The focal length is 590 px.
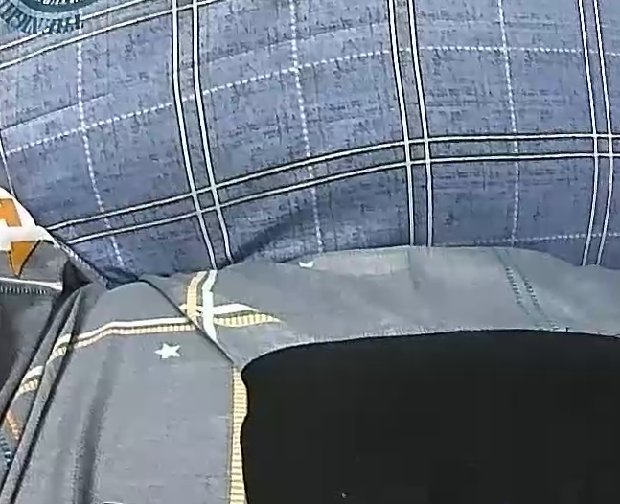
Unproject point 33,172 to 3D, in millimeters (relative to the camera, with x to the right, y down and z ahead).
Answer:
(-207, -68, 412)

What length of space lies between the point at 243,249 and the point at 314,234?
5.5 centimetres

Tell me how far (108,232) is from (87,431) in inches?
7.56

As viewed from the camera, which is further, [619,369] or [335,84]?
[335,84]

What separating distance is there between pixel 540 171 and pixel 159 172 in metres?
0.290

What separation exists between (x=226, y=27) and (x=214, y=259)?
0.178m

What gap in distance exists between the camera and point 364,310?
1.214 ft

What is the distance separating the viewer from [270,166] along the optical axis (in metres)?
0.427

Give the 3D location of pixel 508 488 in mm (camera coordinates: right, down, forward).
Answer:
(69, 79, 184)

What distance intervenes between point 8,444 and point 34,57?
0.937 feet

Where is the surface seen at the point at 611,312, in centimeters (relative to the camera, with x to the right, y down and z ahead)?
(20.7, 3.4, 36.8)

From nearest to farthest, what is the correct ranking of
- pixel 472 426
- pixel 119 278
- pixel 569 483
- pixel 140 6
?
pixel 569 483
pixel 472 426
pixel 140 6
pixel 119 278

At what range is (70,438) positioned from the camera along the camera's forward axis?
0.921 ft

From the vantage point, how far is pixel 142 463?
26.4 centimetres

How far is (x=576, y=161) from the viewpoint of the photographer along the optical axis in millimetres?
439

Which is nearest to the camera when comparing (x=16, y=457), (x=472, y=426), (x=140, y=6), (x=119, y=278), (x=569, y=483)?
(x=569, y=483)

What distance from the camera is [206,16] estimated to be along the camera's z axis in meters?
0.409

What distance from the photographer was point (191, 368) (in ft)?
1.072

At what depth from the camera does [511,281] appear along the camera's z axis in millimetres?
403

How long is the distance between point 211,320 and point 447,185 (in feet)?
0.668

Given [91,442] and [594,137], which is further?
[594,137]

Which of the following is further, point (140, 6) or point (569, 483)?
point (140, 6)

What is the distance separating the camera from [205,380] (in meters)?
0.315
